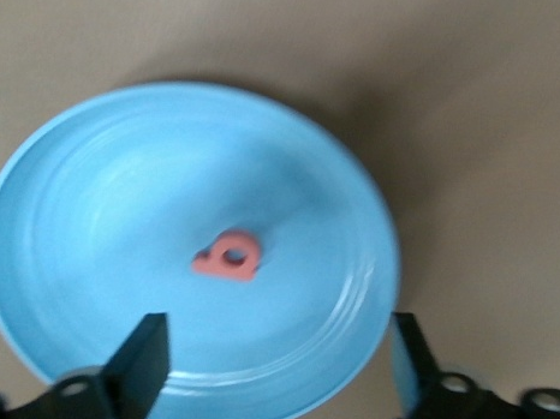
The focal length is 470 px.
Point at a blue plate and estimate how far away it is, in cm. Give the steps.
Position in the image: (67, 222)
Endpoints: (4, 167), (376, 347)
Apparent span = √((376 - 4)² + (347 - 167)²) = 413 px
Real span ≈ 19.3 cm
Depth = focal length × real span / apparent span = 470 × 19.3 / 413 = 22.0 cm
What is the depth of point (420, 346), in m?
0.130
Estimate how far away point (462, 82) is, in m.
0.220
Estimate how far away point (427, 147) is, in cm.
22.9
